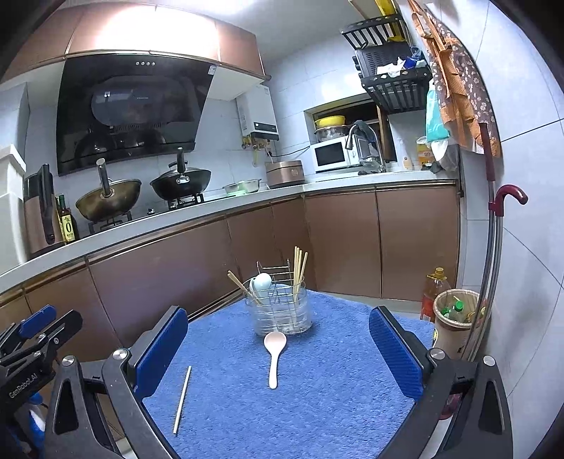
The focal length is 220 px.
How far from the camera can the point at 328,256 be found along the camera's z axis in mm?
1349

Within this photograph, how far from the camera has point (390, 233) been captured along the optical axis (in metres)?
1.050

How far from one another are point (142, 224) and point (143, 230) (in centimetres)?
2.0

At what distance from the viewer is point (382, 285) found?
1161mm

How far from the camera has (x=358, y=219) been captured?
1.144m

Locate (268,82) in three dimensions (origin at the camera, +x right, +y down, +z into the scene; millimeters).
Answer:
(-101, -1656, 1745)

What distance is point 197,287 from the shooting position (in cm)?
76.7

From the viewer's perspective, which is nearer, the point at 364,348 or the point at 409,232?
the point at 364,348

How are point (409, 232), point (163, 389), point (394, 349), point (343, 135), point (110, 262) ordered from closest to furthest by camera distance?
1. point (394, 349)
2. point (163, 389)
3. point (110, 262)
4. point (409, 232)
5. point (343, 135)

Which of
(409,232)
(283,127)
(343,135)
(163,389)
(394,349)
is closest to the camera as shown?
(394,349)

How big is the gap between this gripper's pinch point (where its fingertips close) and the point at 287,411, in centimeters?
28.5

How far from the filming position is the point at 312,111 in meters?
1.679

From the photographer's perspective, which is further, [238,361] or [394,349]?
[238,361]

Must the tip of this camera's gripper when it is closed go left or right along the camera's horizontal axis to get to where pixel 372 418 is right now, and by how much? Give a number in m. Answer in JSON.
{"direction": "right", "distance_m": 0.142}

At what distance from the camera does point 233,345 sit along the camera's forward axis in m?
0.489

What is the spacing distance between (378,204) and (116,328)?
1.265 m

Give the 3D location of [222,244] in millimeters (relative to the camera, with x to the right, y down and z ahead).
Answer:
(-228, -7, 858)

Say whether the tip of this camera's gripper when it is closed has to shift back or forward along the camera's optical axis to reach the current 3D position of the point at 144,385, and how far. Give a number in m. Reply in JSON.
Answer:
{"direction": "back", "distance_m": 0.071}

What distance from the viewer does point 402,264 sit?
1.052 meters

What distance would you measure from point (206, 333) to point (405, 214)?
3.375 feet

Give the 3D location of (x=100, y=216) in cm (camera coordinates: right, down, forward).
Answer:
(-72.4, -12.0, 65.7)

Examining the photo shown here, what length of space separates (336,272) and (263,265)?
53.7cm

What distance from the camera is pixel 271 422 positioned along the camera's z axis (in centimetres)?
26.4

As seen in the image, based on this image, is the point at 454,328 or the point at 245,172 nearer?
the point at 454,328

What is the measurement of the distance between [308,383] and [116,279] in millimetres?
605

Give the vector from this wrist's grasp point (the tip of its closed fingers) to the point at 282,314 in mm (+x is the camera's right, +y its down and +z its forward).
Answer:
(7, 117, 341)

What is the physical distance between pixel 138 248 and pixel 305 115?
174.9 centimetres
